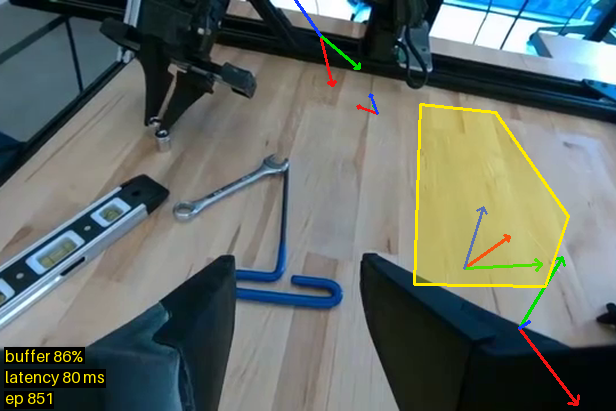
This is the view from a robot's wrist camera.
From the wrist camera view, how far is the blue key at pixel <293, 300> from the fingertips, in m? ~0.213 meters.
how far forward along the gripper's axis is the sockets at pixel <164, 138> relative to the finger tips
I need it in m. ~0.326 meters.
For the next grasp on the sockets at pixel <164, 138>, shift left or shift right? Left.
